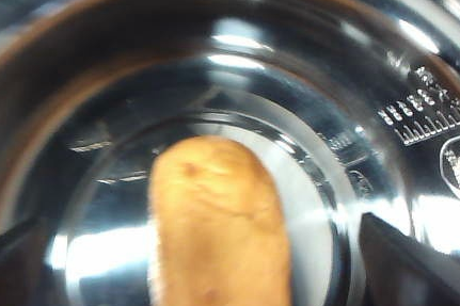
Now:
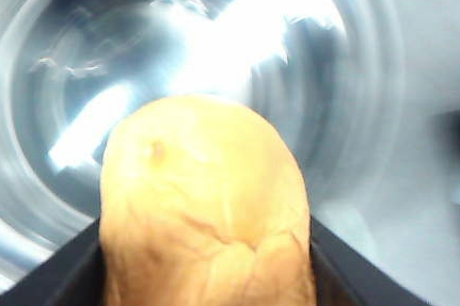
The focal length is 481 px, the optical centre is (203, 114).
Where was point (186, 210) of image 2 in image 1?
moved
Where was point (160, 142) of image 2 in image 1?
moved
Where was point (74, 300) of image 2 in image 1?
on the gripper
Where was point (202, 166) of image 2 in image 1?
moved
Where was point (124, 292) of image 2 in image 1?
moved
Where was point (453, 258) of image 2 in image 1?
out of view
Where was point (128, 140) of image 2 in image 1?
moved
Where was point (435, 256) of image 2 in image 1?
out of view
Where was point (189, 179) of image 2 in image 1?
moved
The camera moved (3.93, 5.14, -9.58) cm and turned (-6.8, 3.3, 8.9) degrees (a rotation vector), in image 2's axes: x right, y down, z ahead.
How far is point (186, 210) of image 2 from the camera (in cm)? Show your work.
In image 1: it moved, so can't triangulate
Depth ≈ 9.7 cm
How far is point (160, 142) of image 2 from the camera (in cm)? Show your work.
In image 1: it moved, so can't triangulate
Depth ≈ 10.6 cm
